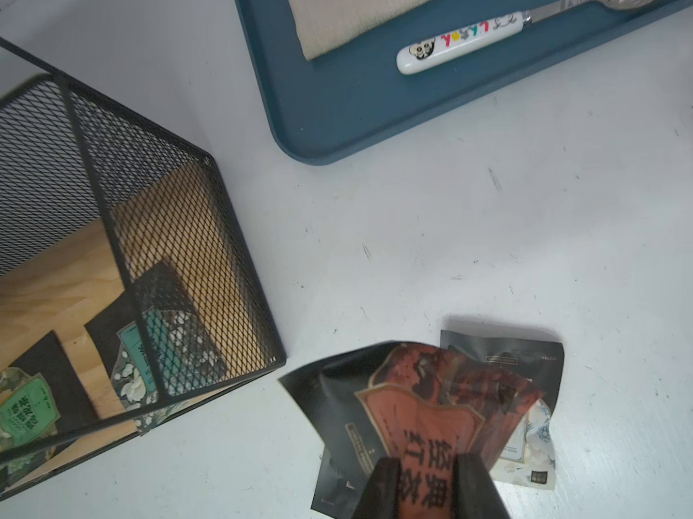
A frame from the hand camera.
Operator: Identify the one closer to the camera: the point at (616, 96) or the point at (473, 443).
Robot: The point at (473, 443).
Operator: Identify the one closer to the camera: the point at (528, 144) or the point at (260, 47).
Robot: The point at (528, 144).
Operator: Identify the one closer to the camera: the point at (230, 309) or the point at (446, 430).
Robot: The point at (446, 430).
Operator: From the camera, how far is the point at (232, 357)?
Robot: 0.233 m.
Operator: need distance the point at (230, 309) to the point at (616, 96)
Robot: 0.283 m.
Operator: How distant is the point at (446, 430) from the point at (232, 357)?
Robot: 0.182 m.
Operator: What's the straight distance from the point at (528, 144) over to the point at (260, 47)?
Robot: 0.205 m.
